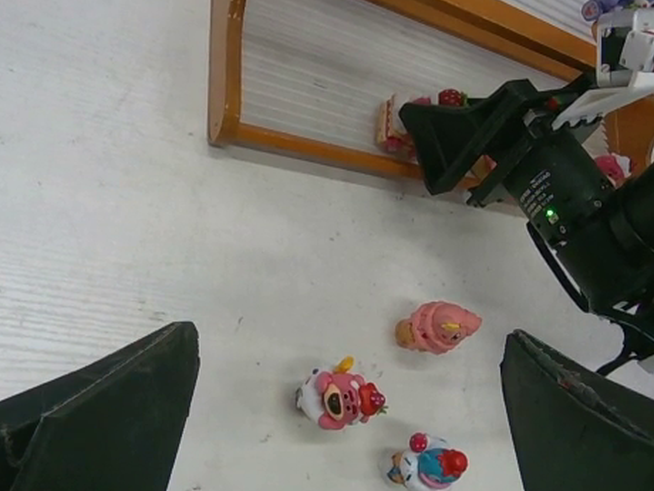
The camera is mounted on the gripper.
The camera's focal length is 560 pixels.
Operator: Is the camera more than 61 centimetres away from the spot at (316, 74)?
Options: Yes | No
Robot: No
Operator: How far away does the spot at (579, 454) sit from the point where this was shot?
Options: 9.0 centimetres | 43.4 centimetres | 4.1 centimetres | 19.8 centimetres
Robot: 9.0 centimetres
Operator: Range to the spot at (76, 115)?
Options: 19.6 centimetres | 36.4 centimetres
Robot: 36.4 centimetres
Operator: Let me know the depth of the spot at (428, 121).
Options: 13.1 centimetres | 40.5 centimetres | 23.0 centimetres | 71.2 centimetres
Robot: 40.5 centimetres
